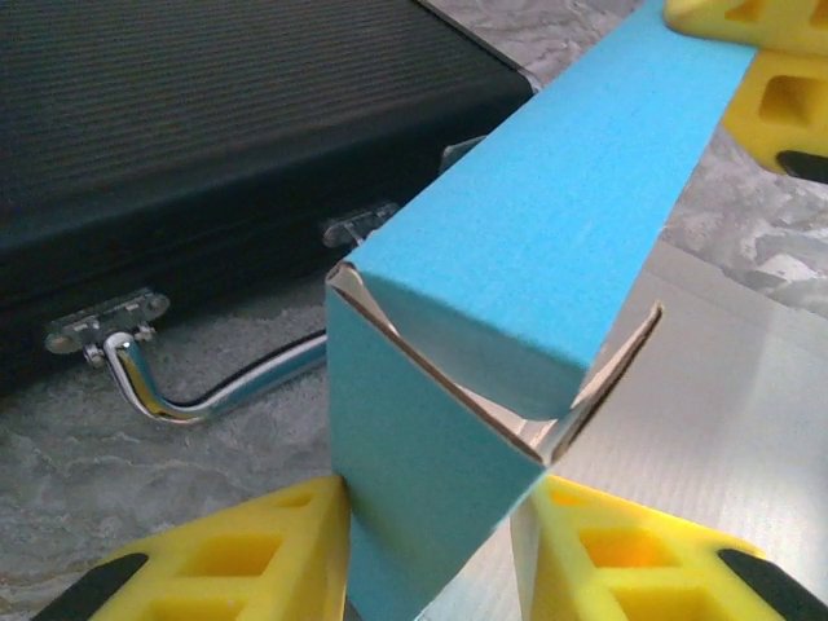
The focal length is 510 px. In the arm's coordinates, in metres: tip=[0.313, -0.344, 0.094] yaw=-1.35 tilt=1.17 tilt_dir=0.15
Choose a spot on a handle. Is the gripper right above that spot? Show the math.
Handle: pixel (148, 396)
Spot straight below the gripper: (427, 502)
Error right in the image ≈ -0.079 m
Error up in the image ≈ 0.047 m
Image right, in the arm's axes = (cos(yaw), sin(yaw)) = (cos(-1.35), sin(-1.35)) = (0.219, -0.976)
Image up, in the arm's axes = (-sin(yaw), cos(yaw)) = (0.976, 0.219)
Move = error right · image right + error up · image up = -0.079 · (0.219, -0.976) + 0.047 · (0.976, 0.219) = (0.029, 0.087) m
Goal = tip + move = (0.313, -0.344) + (0.029, 0.087) = (0.342, -0.257) m
Length of the move = √(0.029² + 0.087²) = 0.092 m
Lined up (within 0.02 m)? 0.092 ≥ 0.02, so no
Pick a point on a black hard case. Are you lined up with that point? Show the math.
Black hard case: pixel (194, 142)
Spot straight below the gripper: (427, 502)
Error right in the image ≈ -0.075 m
Error up in the image ≈ 0.112 m
Image right, in the arm's axes = (cos(yaw), sin(yaw)) = (cos(-1.35), sin(-1.35)) = (0.219, -0.976)
Image up, in the arm's axes = (-sin(yaw), cos(yaw)) = (0.976, 0.219)
Move = error right · image right + error up · image up = -0.075 · (0.219, -0.976) + 0.112 · (0.976, 0.219) = (0.093, 0.098) m
Goal = tip + move = (0.313, -0.344) + (0.093, 0.098) = (0.406, -0.246) m
Length of the move = √(0.093² + 0.098²) = 0.135 m
Lined up (within 0.02 m)? 0.135 ≥ 0.02, so no
